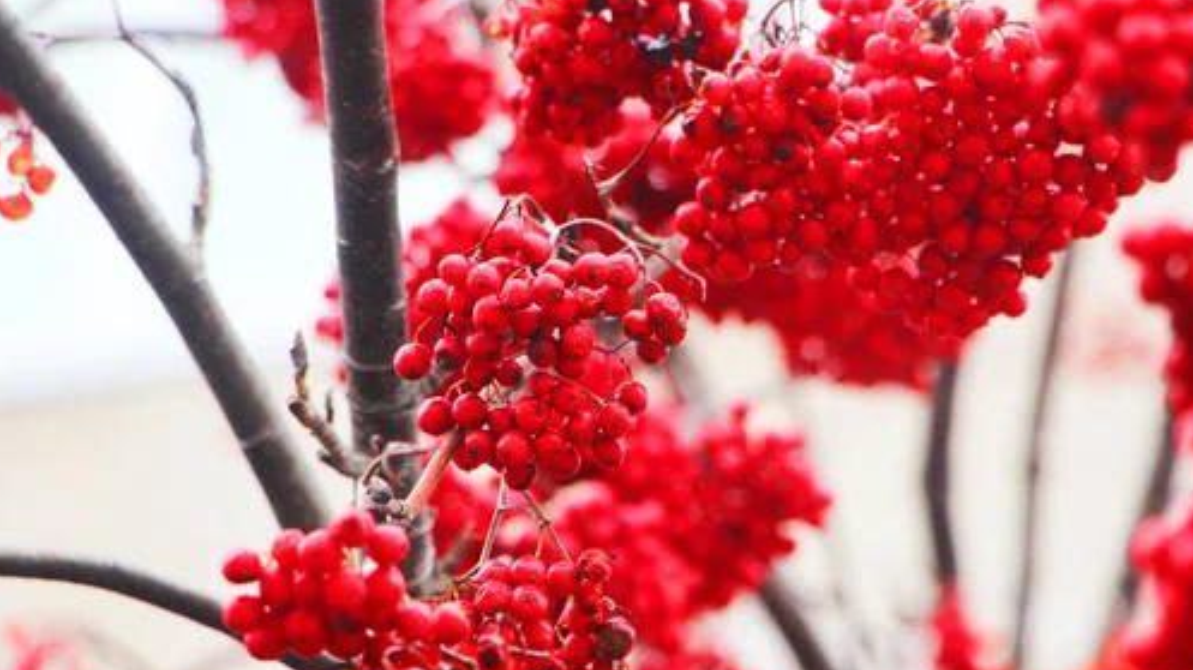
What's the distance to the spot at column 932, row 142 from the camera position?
444 mm

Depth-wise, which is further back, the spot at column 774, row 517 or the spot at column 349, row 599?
the spot at column 774, row 517

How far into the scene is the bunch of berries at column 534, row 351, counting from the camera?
419 mm

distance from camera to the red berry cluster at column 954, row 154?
447 mm

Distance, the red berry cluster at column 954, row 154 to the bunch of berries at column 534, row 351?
120 mm

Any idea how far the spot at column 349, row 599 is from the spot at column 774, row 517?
272 mm

